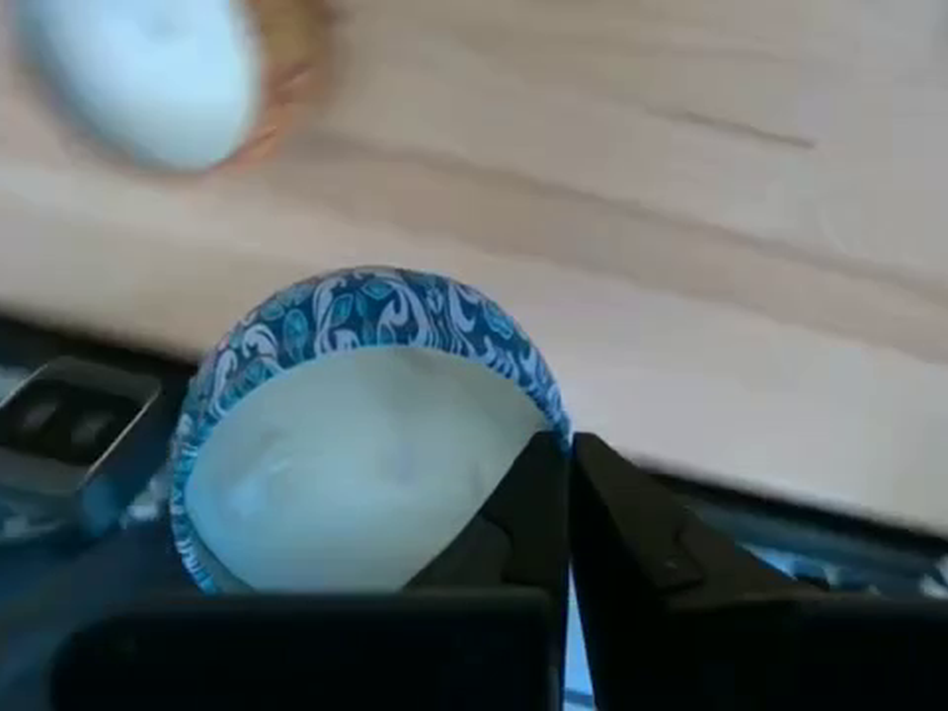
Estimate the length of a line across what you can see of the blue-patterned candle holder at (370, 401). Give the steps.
Real size ≈ 6.6 cm
Edges: (186, 566), (496, 306)
Size in pixels = √((496 − 186)² + (566 − 306)²) = 405 px
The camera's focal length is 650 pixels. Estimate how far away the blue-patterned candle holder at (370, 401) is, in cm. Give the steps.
Depth = focal length × real size ÷ size in pixels = 650 × 6.6 ÷ 405 = 10.6 cm
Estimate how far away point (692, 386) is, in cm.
21.7
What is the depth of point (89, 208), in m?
0.21
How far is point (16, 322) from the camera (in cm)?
23.8
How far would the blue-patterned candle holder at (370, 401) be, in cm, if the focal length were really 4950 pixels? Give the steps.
Depth = focal length × real size ÷ size in pixels = 4950 × 6.6 ÷ 405 = 80.7 cm
